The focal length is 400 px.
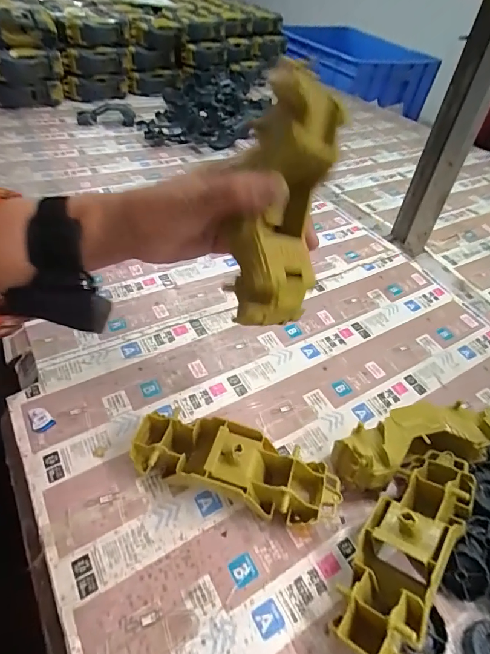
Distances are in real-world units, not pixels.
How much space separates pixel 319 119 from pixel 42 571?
38.6cm

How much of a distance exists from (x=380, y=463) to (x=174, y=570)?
0.618 ft

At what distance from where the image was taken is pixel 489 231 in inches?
29.25

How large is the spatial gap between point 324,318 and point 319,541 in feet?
0.900

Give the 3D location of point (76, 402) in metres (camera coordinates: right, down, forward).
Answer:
(-0.171, 0.076, 0.410)

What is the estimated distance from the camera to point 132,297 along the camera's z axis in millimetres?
532

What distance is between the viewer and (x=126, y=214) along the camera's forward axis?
0.897 feet

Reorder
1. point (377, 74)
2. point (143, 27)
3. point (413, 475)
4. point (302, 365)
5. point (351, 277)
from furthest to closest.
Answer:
1. point (377, 74)
2. point (143, 27)
3. point (351, 277)
4. point (302, 365)
5. point (413, 475)

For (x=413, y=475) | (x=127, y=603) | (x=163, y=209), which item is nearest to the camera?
(x=163, y=209)

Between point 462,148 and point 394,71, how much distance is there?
1.268 metres

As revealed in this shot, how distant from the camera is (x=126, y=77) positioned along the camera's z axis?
3.954 ft

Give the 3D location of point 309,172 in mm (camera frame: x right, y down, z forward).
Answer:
(43, -103, 261)

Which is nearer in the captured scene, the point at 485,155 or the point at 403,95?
the point at 485,155

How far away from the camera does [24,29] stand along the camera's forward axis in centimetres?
100.1

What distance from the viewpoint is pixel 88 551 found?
32.2cm

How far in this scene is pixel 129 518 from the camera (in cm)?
34.1

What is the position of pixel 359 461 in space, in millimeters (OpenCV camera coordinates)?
(98, 115, 344)

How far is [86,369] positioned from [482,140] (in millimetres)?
1128

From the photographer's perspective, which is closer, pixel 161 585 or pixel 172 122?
pixel 161 585

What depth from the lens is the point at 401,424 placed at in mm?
366

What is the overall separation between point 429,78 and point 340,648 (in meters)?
1.952

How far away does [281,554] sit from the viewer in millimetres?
336

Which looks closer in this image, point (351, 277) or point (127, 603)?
point (127, 603)
